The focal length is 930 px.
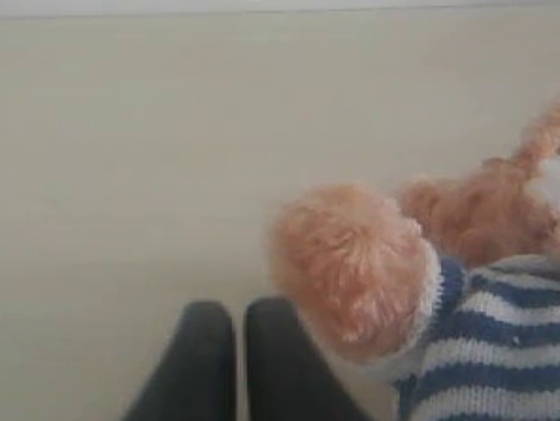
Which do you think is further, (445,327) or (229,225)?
(229,225)

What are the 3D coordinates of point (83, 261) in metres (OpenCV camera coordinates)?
(-0.094, 0.024, 0.444)

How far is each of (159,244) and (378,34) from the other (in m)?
0.264

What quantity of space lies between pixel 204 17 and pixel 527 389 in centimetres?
47.3

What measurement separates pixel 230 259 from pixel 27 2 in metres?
0.323

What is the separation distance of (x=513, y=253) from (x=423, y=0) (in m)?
0.392

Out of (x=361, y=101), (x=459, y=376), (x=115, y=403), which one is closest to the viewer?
(x=459, y=376)

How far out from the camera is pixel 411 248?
0.279m

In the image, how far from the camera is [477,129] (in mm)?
535

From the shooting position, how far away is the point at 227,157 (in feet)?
1.695

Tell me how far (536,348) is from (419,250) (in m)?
0.042

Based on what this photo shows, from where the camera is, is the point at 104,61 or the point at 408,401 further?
the point at 104,61

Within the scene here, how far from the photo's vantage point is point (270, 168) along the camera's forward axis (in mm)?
507

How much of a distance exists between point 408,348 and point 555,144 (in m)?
0.107

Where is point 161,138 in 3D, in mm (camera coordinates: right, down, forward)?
(-69, -42, 535)

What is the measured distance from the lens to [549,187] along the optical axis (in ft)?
1.040

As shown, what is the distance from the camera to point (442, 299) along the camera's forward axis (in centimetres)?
27.8

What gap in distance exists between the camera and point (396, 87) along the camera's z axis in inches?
22.78

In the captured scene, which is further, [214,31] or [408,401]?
[214,31]

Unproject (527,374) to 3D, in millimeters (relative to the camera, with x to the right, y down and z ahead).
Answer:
(65, 43, 256)

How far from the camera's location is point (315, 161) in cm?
51.1

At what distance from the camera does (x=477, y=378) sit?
0.846ft

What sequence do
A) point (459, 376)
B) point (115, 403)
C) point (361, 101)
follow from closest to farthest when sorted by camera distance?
1. point (459, 376)
2. point (115, 403)
3. point (361, 101)
